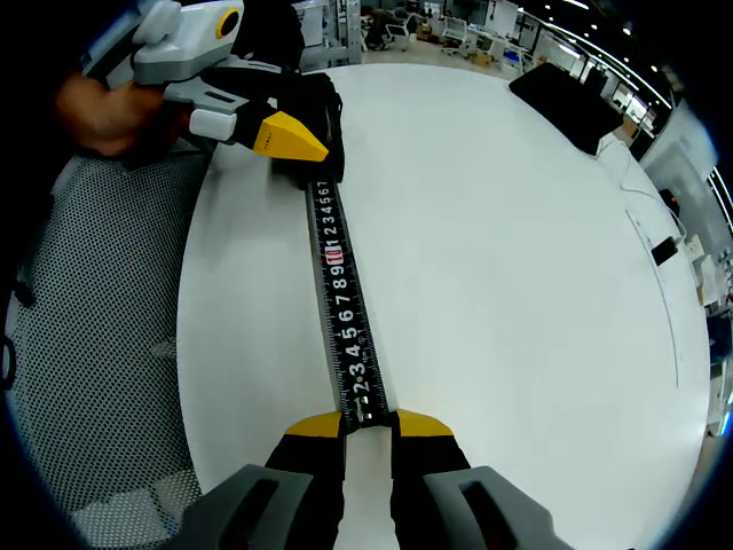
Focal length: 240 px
From where the camera stands, is the point at (537, 127) or the blade at (345, 311) closer? Answer in JSON.
=> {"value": "blade at (345, 311)"}
What distance is the point at (363, 466) from the camera at, in centimetres? Answer in JSON.
=> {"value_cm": 11.5}
What's the depth of the point at (426, 114) in this frame, in centimetres? Answer in JSON.
=> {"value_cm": 23.4}
Given the point at (430, 108) and the point at (210, 309), return the one closer to the camera. Answer in JSON.
=> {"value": "point at (210, 309)"}
Out of the point at (564, 272) and the point at (449, 386), which is closer in? Answer in JSON.
=> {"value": "point at (449, 386)"}
